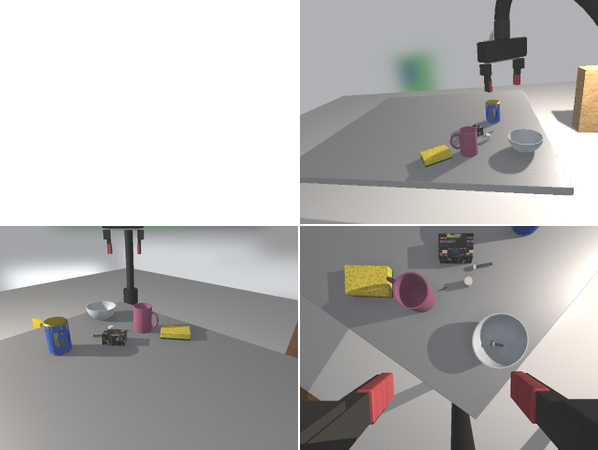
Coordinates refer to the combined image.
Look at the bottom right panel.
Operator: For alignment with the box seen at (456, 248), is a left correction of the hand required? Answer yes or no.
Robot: No.
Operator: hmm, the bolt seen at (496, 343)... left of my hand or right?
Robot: Right.
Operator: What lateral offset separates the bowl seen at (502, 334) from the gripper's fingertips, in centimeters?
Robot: Right 13.7 cm.
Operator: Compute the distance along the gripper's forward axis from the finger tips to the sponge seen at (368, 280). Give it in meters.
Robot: ~0.249 m.
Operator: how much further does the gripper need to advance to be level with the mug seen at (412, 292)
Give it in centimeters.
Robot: ~27.3 cm.
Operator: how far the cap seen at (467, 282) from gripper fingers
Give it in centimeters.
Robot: ~29.5 cm.
